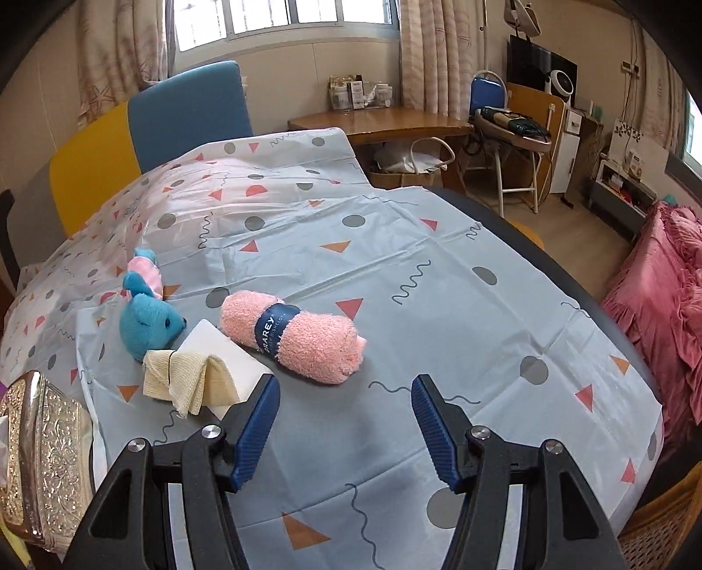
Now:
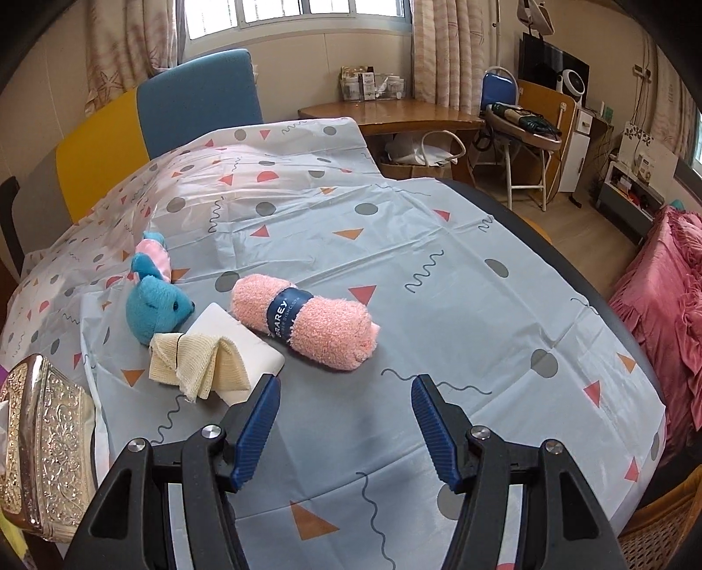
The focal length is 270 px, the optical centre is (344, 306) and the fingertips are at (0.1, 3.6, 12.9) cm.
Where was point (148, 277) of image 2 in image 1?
[140, 295]
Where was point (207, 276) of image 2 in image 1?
[198, 292]
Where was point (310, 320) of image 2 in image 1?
[296, 336]
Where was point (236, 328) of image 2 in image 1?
[226, 344]
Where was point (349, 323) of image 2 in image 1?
[335, 338]
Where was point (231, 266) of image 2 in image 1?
[221, 282]
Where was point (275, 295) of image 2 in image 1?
[262, 312]
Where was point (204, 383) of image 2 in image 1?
[194, 400]
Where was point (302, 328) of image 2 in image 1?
[289, 343]
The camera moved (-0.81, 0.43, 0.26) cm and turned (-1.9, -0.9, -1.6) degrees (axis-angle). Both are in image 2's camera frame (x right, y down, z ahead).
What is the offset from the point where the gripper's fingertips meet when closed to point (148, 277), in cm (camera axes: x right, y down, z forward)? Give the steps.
Same point in image 1: (140, 295)
Lens distortion: too large to triangulate
Depth by eye ≈ 19.9 cm
Right of the camera ≈ -18.0 cm
Down from the camera ≈ -2.6 cm
Offset = (right, down, depth) − fingertips = (-18.0, -2.6, 19.9) − (0.1, 3.6, 12.9) = (-18.1, -6.2, 7.0) cm
Would the fingertips close on that exact spot? no
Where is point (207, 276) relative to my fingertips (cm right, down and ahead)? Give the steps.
Same point in image 1: (198, 292)
Lens distortion: too large to triangulate
Depth by eye ≈ 29.0 cm
Right of the camera ≈ -16.3 cm
Down from the camera ≈ -3.6 cm
Offset = (right, down, depth) − fingertips = (-16.3, -3.6, 29.0) − (0.1, 3.6, 12.9) = (-16.4, -7.2, 16.1) cm
Would the fingertips close on that exact spot? no
